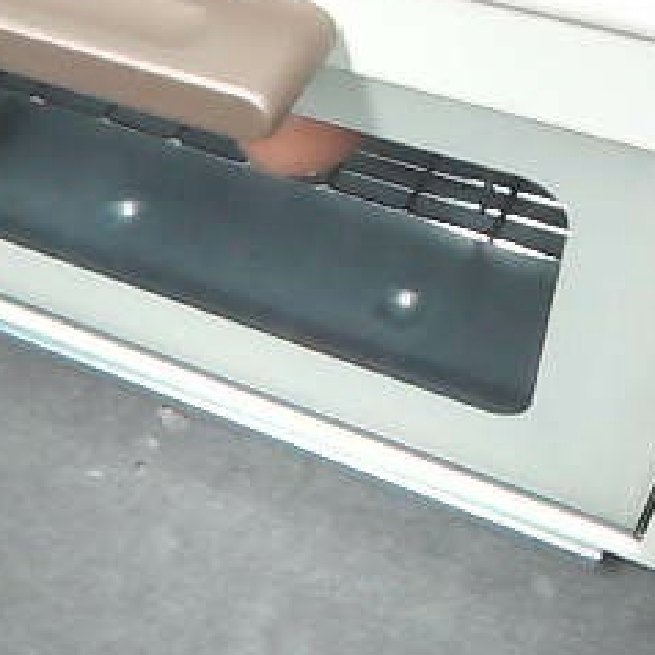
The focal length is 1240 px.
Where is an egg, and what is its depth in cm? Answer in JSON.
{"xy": [298, 149], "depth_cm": 26.7}
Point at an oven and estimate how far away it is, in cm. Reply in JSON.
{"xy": [634, 304], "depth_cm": 25.0}
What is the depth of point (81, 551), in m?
0.383
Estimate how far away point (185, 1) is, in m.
0.227
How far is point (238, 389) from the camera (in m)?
0.366
